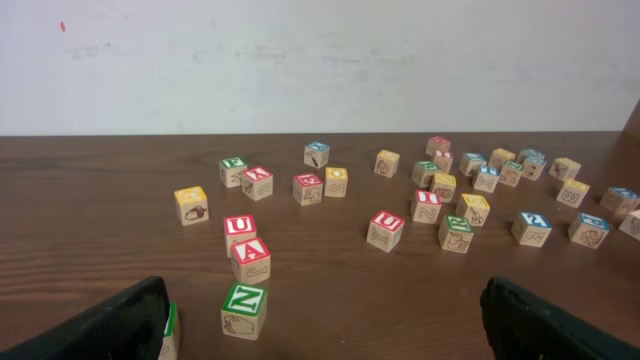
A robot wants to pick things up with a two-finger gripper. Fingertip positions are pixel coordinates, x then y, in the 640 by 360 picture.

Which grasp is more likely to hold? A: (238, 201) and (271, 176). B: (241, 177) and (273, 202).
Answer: A

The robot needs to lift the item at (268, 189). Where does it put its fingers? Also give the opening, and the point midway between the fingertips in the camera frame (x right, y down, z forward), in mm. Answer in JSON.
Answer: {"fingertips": [[236, 192], [276, 185]], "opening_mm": 55, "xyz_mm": [-88, 11, 437]}

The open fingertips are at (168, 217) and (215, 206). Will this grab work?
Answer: Yes

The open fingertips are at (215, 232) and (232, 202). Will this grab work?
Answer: No

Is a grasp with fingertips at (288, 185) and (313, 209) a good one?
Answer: Yes

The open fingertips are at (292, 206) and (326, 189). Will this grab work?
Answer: No

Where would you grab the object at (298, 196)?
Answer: [[292, 188], [322, 201]]

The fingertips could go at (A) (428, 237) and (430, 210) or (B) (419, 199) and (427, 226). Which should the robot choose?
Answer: B

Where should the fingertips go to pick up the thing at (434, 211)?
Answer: [[402, 208], [443, 216]]

